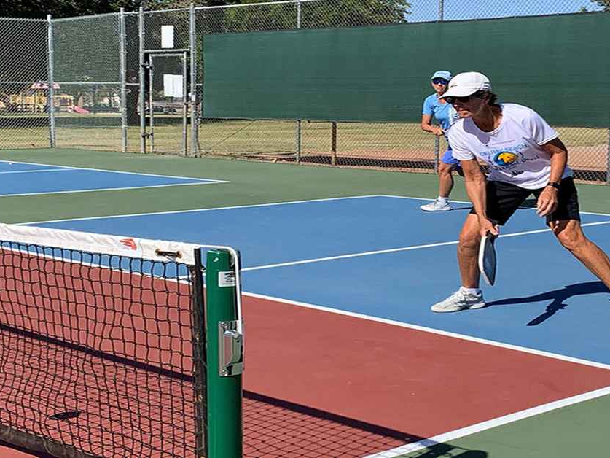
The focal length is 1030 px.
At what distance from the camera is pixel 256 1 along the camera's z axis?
41.4m

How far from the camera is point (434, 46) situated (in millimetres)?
16683

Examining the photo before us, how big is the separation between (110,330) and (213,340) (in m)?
2.97

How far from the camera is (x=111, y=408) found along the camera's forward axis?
4562 mm

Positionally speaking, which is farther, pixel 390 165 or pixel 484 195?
pixel 390 165

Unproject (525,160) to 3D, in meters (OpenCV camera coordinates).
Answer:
(1.32, -0.41, 6.18)

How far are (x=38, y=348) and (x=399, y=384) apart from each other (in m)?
2.02

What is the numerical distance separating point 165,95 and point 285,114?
3191 millimetres

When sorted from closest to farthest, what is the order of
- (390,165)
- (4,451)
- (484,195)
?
(4,451)
(484,195)
(390,165)

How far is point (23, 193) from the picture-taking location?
46.2 feet

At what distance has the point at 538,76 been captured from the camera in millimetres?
15480

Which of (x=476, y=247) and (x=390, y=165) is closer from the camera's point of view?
(x=476, y=247)

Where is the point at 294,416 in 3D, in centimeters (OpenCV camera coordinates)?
(-5, 83, 454)

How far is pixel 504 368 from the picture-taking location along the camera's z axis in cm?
528

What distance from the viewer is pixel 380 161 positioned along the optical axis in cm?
2029

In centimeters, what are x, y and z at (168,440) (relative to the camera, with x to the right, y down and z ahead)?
(-55, 85, 415)

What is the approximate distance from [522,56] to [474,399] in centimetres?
1167

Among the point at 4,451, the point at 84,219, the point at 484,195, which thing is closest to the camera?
the point at 4,451

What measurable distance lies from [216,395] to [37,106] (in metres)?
29.4

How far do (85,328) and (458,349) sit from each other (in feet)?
7.21

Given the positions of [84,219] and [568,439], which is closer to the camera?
[568,439]

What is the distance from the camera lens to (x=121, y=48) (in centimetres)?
2167

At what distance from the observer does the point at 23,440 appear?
403 cm
